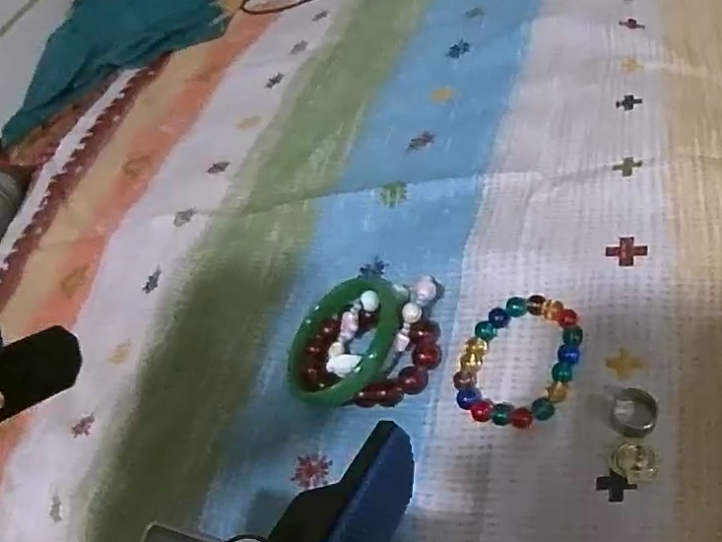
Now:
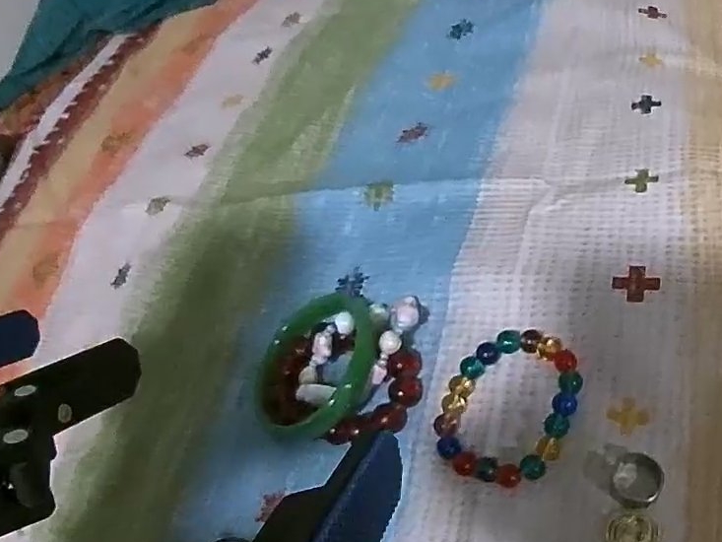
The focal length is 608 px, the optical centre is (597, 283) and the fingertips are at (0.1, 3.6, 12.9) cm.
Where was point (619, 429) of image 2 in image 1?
[616, 375]
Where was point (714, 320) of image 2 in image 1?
[696, 281]
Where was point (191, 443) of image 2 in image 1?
[228, 418]
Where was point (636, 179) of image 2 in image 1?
[622, 166]
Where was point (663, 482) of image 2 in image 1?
[658, 415]
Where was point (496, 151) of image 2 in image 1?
[497, 151]
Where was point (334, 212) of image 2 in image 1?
[353, 212]
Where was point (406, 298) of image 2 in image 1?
[423, 277]
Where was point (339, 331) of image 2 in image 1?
[365, 308]
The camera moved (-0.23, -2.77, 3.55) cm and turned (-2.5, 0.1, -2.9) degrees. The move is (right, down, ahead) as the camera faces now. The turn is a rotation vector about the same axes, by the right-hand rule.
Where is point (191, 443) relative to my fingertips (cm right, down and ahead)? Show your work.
Same point in image 1: (228, 418)
Lens distortion: too large to triangulate
Depth by eye ~ 23.9 cm
Right of the camera ~ -19.7 cm
Down from the camera ~ 7.8 cm
Offset = (right, down, depth) - fingertips = (-19.7, 7.8, 23.9) - (0.1, 3.6, 12.9) = (-19.8, 4.2, 11.0) cm
If I closed now, would that point be between the fingertips? no
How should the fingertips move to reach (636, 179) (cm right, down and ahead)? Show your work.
Same point in image 1: (622, 166)
Lens distortion: small
Without the rotation = (622, 166) rotated by (2.5, -0.1, 2.9) degrees = (628, 140)
Disparity in y = 140 - 179 = -39 px
Pixels from centre = 140 - 283 = -143 px
Depth = (focal length * move down - pixels from centre * move ahead) / disparity = (608 * (-2.77) - (-143) * 3.55) / (-39) = (-1684.16 - (-507.65)) / (-39) = -1176.51 / (-39) = 30.2 cm
Right of the camera = (x - centre x) * depth / focal length = (636 - 597) * 30.2 / 608 = 1.9 cm
Down from the camera = (y - centre y) * depth / focal length = (179 - 283) * 30.2 / 608 = -5.2 cm
Offset = (right, down, depth) - fingertips = (1.9, -5.2, 30.2) - (0.1, 3.6, 12.9) = (1.8, -8.8, 17.3) cm
If I closed now, would that point be between the fingertips? no
